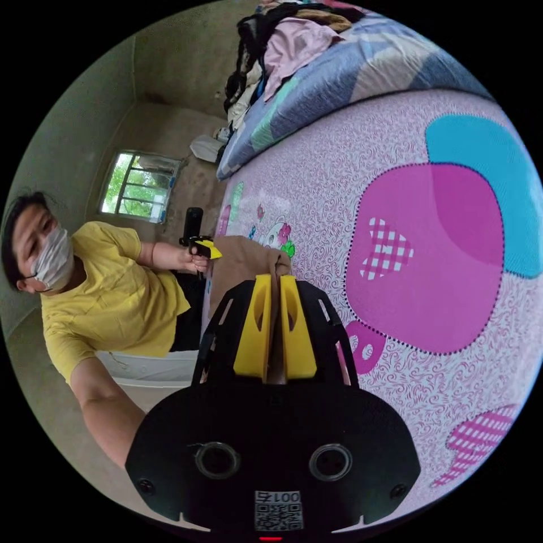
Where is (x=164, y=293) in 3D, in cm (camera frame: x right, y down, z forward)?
(-39.6, 6.1, 50.0)

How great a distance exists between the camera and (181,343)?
541 millimetres

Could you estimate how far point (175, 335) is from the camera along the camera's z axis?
1.690 feet

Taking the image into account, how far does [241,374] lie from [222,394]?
0.044 ft

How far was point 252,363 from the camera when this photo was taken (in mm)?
61

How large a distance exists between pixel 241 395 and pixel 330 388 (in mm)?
31

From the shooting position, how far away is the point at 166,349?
19.06 inches

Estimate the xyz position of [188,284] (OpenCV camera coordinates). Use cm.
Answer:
(-33.8, 3.0, 58.8)

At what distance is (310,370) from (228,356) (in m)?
0.04

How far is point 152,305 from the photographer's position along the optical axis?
0.43m

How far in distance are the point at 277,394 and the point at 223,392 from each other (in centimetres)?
1.9

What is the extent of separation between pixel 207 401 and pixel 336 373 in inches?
2.00

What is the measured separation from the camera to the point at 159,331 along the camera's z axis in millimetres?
454

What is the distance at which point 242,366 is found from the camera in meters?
0.06

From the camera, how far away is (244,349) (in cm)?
6.6

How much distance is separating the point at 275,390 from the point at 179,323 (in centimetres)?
61.3

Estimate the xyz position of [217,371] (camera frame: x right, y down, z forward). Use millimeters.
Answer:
(-23, 39, 58)

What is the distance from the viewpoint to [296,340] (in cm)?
7.1
